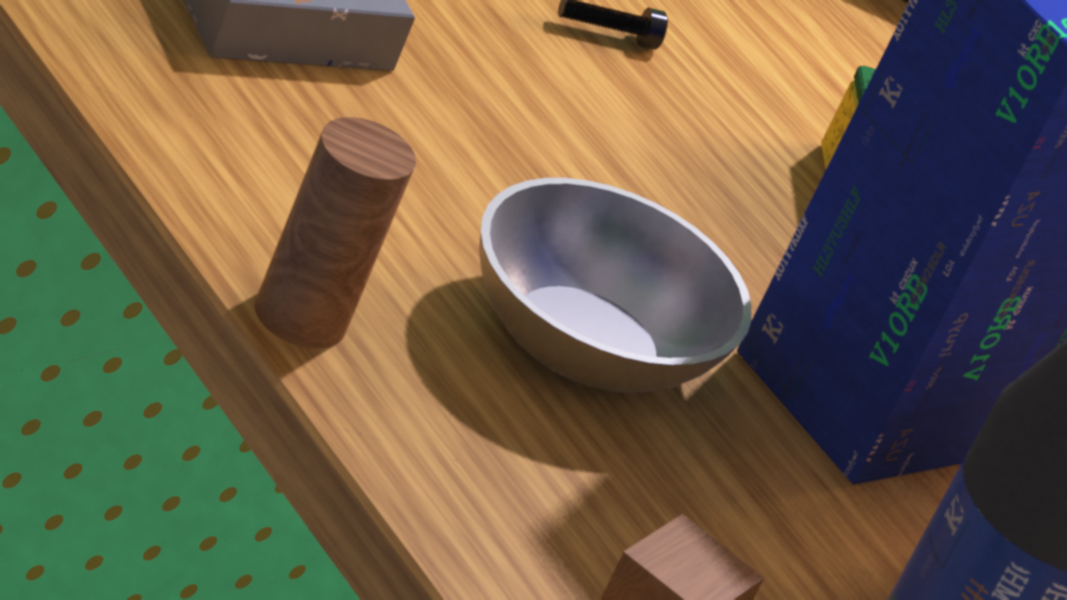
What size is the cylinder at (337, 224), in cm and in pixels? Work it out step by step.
True size ~ 7.6 cm
Opposite edges: (290, 343), (378, 123)
Size in the image = sqrt((378 - 290)**2 + (343 - 123)**2) = 237 px
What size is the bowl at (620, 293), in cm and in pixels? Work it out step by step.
True size ~ 9.1 cm
Opposite edges: (480, 234), (738, 344)
Size in the image = sqrt((738 - 480)**2 + (344 - 234)**2) = 280 px
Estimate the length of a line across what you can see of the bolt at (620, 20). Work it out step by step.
True size ~ 4.2 cm
Opposite edges: (558, 5), (666, 32)
Size in the image = sqrt((666 - 558)**2 + (32 - 5)**2) = 111 px
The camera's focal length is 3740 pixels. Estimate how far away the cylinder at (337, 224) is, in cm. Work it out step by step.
Distance = focal length * true size / size in the image = 3740 * 7.6 / 237 = 119.9 cm
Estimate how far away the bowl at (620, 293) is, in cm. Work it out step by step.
Distance = focal length * true size / size in the image = 3740 * 9.1 / 280 = 121.5 cm
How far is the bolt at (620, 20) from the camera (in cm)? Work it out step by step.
Distance = focal length * true size / size in the image = 3740 * 4.2 / 111 = 141.5 cm
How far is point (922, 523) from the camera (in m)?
1.236
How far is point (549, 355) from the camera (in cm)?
120.4
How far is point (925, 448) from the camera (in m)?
1.249
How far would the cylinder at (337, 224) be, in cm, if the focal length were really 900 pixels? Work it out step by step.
Distance = focal length * true size / size in the image = 900 * 7.6 / 237 = 28.9 cm
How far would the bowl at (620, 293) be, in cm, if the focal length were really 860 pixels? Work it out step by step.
Distance = focal length * true size / size in the image = 860 * 9.1 / 280 = 27.9 cm
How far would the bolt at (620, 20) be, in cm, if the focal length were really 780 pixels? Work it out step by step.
Distance = focal length * true size / size in the image = 780 * 4.2 / 111 = 29.5 cm
